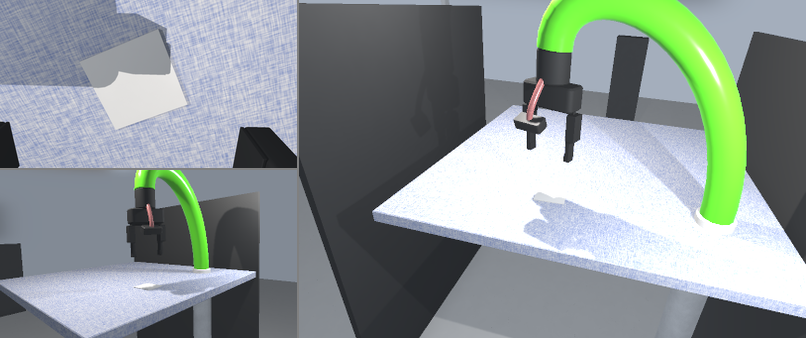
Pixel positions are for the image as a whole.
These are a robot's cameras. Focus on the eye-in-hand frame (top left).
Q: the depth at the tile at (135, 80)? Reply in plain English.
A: Measured from the camera, the tile at (135, 80) is 0.206 m away.
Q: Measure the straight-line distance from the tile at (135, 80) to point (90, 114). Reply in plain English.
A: The tile at (135, 80) and point (90, 114) are 0.060 m apart.
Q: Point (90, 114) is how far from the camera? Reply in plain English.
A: Point (90, 114) lies at roughly 0.222 m from the camera.
